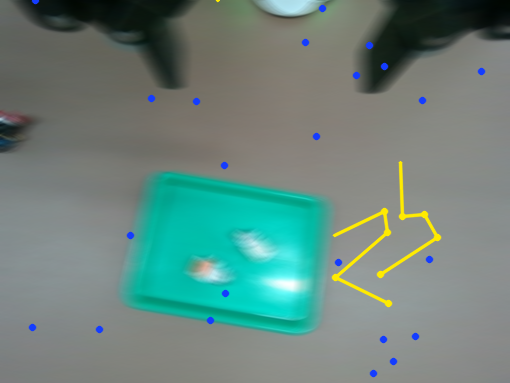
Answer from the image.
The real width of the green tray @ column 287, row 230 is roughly 0.34 m.
